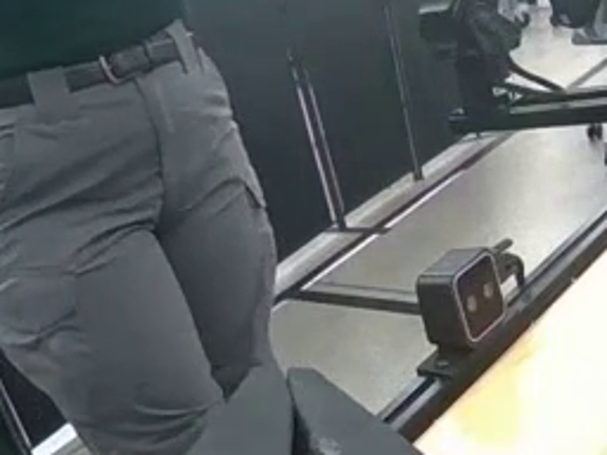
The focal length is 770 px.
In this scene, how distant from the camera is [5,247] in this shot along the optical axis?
0.704m

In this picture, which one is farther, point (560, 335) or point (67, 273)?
point (67, 273)

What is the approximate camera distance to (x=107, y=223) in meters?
0.733

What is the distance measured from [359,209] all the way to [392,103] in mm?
525

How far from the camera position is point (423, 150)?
3.827m

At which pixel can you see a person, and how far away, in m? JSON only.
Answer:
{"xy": [96, 155], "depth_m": 0.721}

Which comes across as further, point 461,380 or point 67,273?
point 67,273

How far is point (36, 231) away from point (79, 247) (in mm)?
43

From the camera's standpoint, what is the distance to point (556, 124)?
0.945m

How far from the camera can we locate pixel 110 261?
727 millimetres

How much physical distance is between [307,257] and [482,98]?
2440mm

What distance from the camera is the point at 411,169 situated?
3.789m

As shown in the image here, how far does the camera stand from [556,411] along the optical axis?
41.4 cm

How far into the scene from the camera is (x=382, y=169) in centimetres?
368.1

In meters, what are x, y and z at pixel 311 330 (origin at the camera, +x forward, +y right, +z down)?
(2.849, 0.024, 0.383)

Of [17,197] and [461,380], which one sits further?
[17,197]

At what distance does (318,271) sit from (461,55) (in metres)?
2.414

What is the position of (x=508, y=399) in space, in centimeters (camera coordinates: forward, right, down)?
(43.5, 11.2, 9.6)
